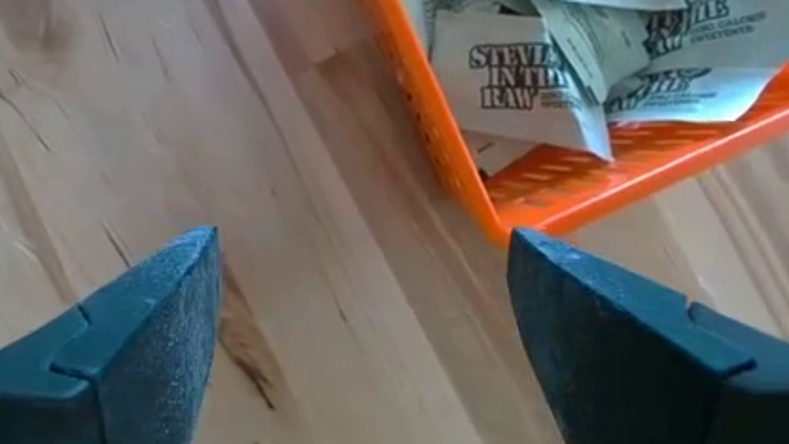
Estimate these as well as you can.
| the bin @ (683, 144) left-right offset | 82 mm right. |
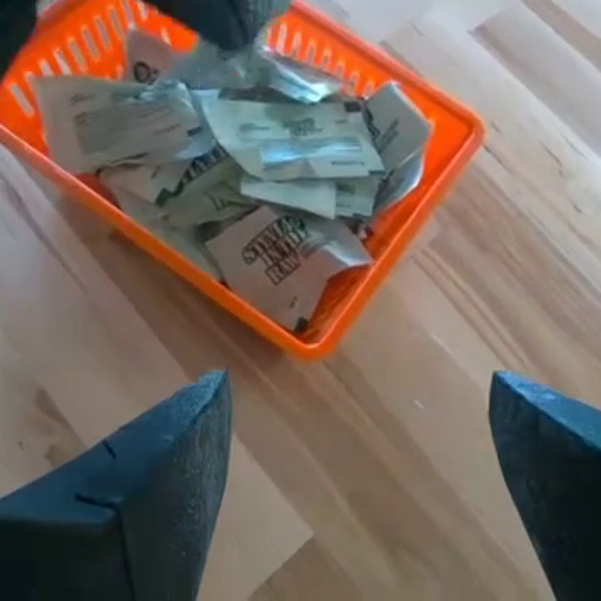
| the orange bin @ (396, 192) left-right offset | 19 mm right. |
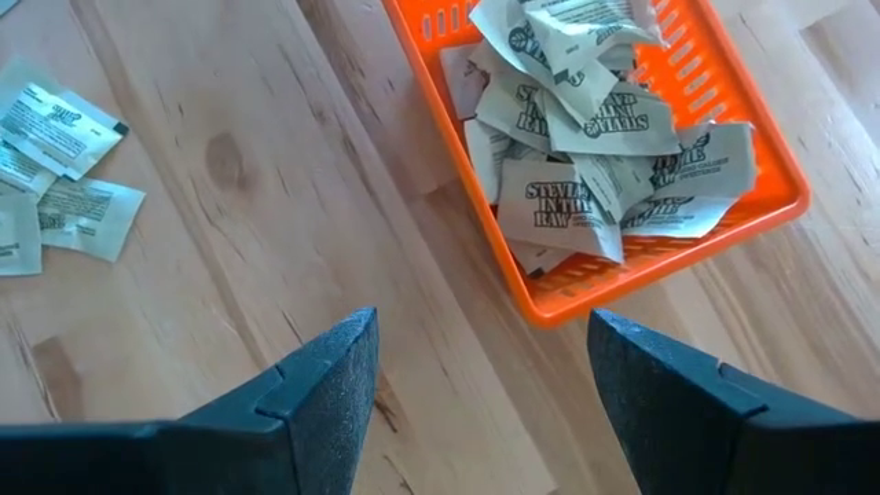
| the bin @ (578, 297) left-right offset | 35 mm right. |
